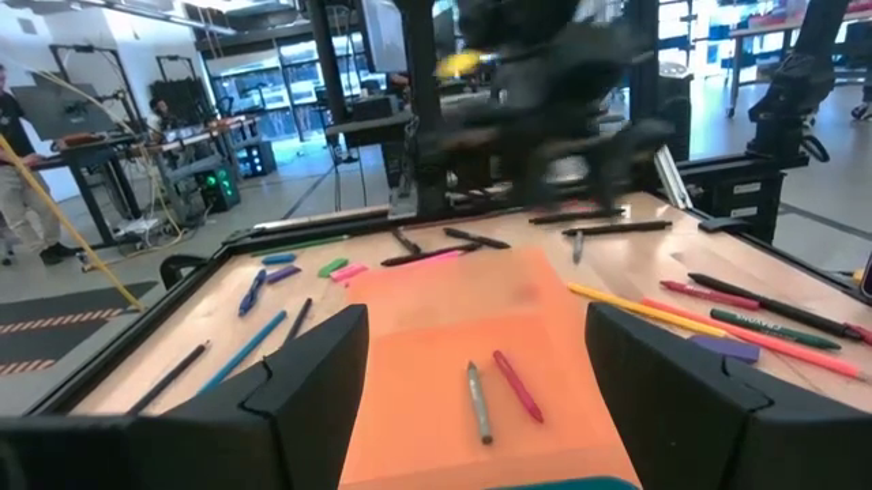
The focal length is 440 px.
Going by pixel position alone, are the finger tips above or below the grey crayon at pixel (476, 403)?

above

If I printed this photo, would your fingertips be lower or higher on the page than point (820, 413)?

higher

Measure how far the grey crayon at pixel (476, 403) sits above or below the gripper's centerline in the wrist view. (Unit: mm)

170 millimeters down

